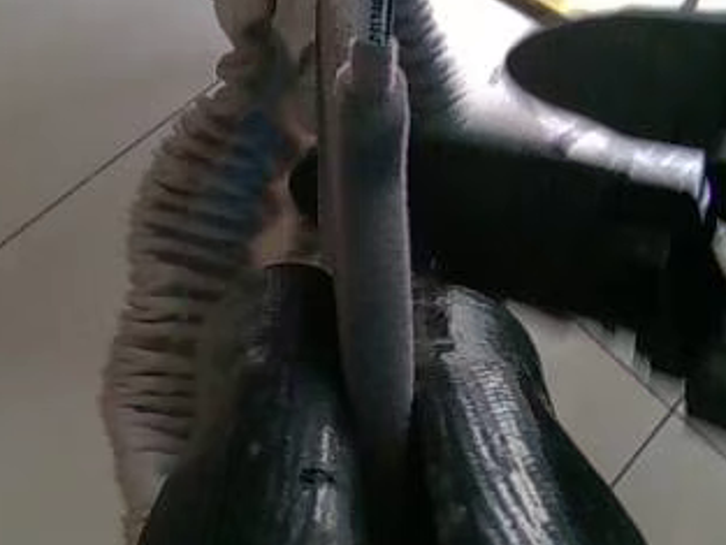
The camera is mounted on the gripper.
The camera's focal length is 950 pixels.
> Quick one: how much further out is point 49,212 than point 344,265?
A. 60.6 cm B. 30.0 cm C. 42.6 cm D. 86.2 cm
D
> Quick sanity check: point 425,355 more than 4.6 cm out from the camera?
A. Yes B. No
A
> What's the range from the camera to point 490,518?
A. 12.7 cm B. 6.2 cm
B
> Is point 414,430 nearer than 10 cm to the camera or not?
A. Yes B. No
A
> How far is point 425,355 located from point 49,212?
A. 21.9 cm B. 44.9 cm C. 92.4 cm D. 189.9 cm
C
